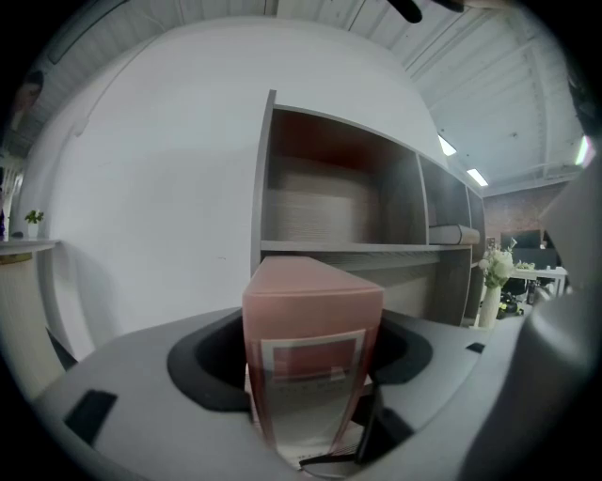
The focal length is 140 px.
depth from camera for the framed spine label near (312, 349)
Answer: 2in.
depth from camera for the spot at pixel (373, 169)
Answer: 13in.
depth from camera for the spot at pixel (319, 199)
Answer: 12in.
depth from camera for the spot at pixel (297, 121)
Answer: 8in.
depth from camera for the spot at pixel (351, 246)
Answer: 7in.
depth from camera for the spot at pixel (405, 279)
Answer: 15in.
